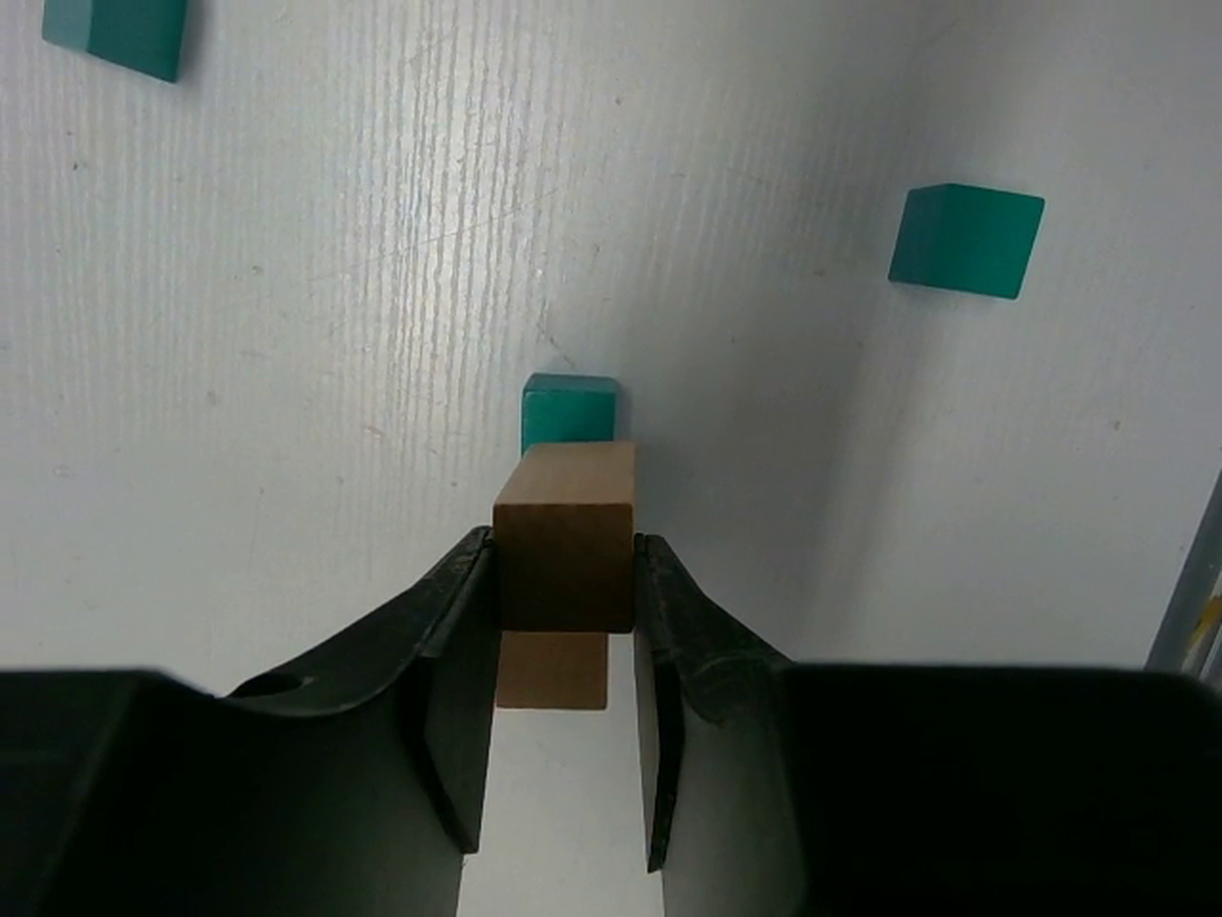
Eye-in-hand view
one word, left or right: which side of the teal cube at 128,33 is the tan block at 562,514 on in the picture? right
which way does the teal-green block at 965,239 need to move to get to the tan block at 562,514? left or right? left
Can you tell me if the teal-green block at 965,239 is too wide for a gripper that opens to 1.6 cm? yes
Which way in the image, up or down, should the robot move the tan block at 562,514 to put it at the teal cube at 128,33? up
Image-space vertical direction needed to move the teal-green block at 965,239 onto the tan block at 562,514: up or down? down
